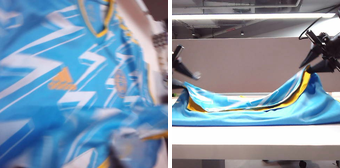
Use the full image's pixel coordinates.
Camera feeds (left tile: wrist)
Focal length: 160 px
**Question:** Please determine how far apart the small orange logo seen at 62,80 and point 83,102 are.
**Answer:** Roughly 5.4 centimetres.

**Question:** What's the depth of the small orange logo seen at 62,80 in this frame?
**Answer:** Roughly 23.0 centimetres.

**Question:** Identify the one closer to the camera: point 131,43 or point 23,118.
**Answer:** Point 23,118.

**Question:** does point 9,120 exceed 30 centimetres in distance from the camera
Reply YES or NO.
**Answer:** NO.

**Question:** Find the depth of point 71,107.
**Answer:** Roughly 22.8 centimetres.

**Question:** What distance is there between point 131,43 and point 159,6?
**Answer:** Roughly 30.1 centimetres.

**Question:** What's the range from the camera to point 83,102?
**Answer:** Roughly 25.6 centimetres.

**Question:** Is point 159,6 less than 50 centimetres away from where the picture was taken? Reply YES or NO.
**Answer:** NO.

